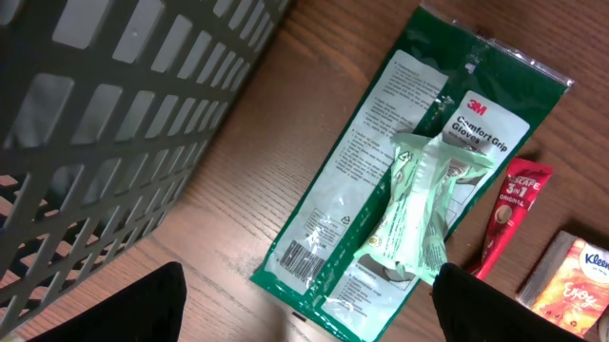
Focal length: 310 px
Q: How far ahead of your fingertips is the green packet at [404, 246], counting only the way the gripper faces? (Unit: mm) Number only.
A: 124
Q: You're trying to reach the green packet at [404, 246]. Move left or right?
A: right
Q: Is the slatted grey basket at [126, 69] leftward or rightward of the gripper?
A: left
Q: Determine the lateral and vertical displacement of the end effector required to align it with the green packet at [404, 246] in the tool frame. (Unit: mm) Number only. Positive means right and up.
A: [79, -90]
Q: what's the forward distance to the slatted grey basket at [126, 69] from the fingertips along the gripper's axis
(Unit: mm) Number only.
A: 49
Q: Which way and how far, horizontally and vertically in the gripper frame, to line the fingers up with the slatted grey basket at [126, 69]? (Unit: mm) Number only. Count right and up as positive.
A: [-66, 56]
